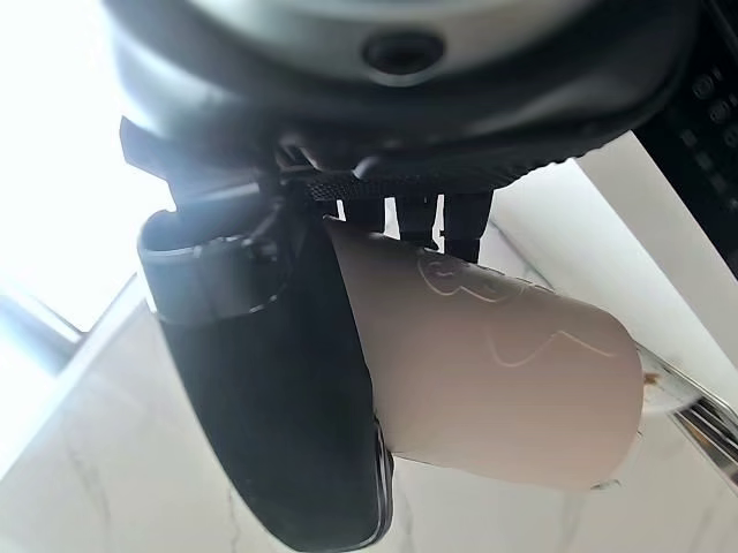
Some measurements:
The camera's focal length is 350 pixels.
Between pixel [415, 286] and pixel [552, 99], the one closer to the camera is pixel [552, 99].
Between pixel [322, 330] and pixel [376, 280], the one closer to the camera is pixel [322, 330].
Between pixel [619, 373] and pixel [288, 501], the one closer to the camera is pixel [288, 501].
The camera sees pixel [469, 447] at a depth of 9.2 centimetres.
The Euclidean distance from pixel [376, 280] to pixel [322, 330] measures 3.2 centimetres.
